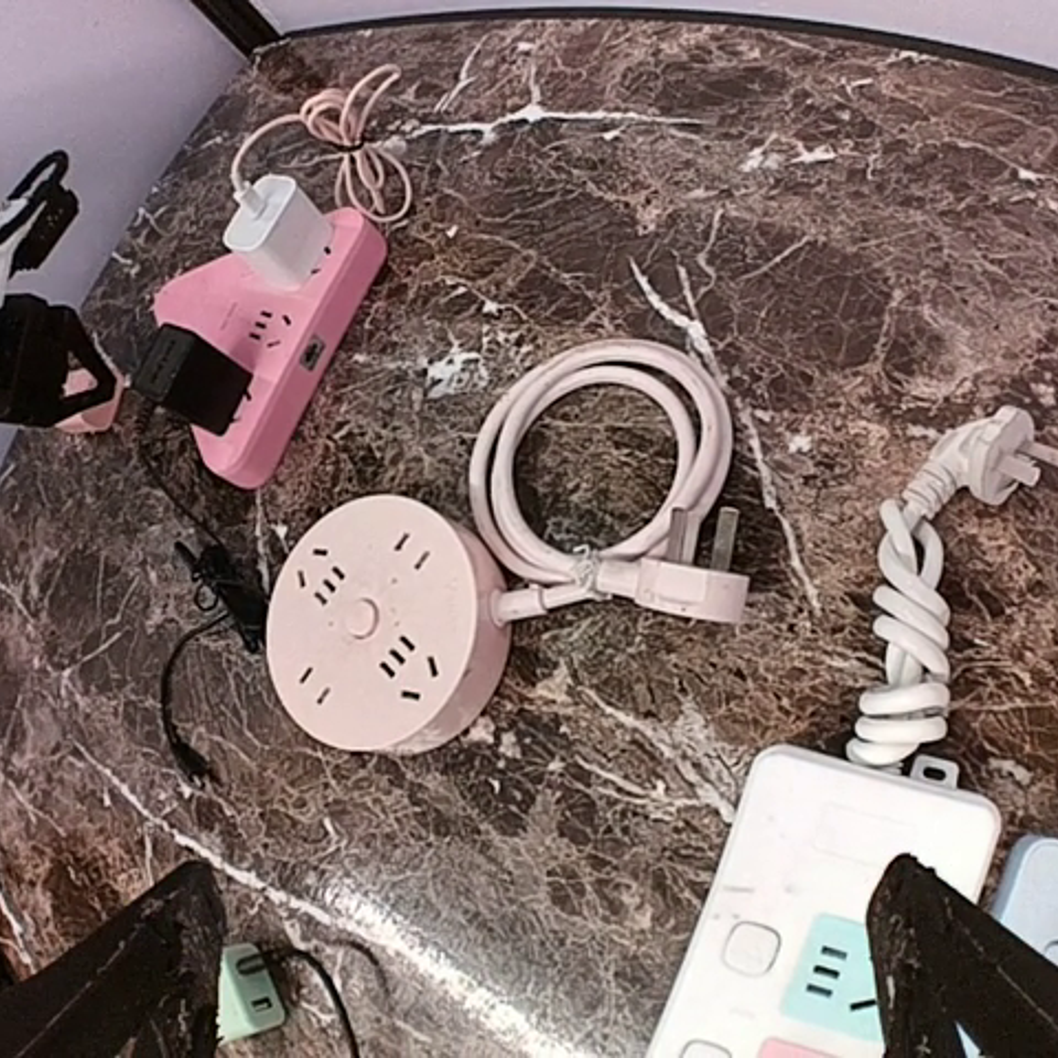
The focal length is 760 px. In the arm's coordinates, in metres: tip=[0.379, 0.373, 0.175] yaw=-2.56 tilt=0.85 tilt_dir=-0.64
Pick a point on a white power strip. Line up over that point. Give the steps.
White power strip: pixel (776, 970)
Where the gripper would land: (726, 833)
Gap right in the picture ≈ 0.019 m
Gap up in the picture ≈ -0.041 m
Picture right, in the arm's axes = (cos(yaw), sin(yaw)) = (cos(-2.56), sin(-2.56)) = (-0.836, -0.549)
Picture up, in the arm's axes = (-sin(yaw), cos(yaw)) = (0.549, -0.836)
Move = gap right × picture right + gap up × picture up = 0.019 × (-0.836, -0.549) + (-0.041) × (0.549, -0.836) = (-0.038, 0.024) m
Goal = tip + move = (0.379, 0.373) + (-0.038, 0.024) = (0.341, 0.397) m
Distance to move = √((-0.038)² + 0.024²) = 0.045 m
Lined up before moving (within 0.02 m)? 0.045 ≥ 0.02, so no
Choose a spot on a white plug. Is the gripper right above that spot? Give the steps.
White plug: pixel (278, 230)
Where the gripper would land: (726, 833)
Gap right in the picture ≈ -0.168 m
Gap up in the picture ≈ 0.254 m
Picture right, in the arm's axes = (cos(yaw), sin(yaw)) = (cos(-2.56), sin(-2.56)) = (-0.836, -0.549)
Picture up, in the arm's axes = (-sin(yaw), cos(yaw)) = (0.549, -0.836)
Move = gap right × picture right + gap up × picture up = -0.168 × (-0.836, -0.549) + 0.254 × (0.549, -0.836) = (0.280, -0.120) m
Goal = tip + move = (0.379, 0.373) + (0.280, -0.120) = (0.659, 0.253) m
Distance to move = √(0.280² + (-0.120)²) = 0.305 m
Lined up (within 0.02 m)? 0.305 ≥ 0.02, so no
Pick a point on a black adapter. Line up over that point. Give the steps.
Black adapter: pixel (184, 373)
Where the gripper would land: (726, 833)
Gap right in the picture ≈ -0.204 m
Gap up in the picture ≈ 0.183 m
Picture right, in the arm's axes = (cos(yaw), sin(yaw)) = (cos(-2.56), sin(-2.56)) = (-0.836, -0.549)
Picture up, in the arm's axes = (-sin(yaw), cos(yaw)) = (0.549, -0.836)
Move = gap right × picture right + gap up × picture up = -0.204 × (-0.836, -0.549) + 0.183 × (0.549, -0.836) = (0.271, -0.041) m
Goal = tip + move = (0.379, 0.373) + (0.271, -0.041) = (0.650, 0.332) m
Distance to move = √(0.271² + (-0.041)²) = 0.274 m
Lined up before moving (within 0.02 m)? 0.274 ≥ 0.02, so no
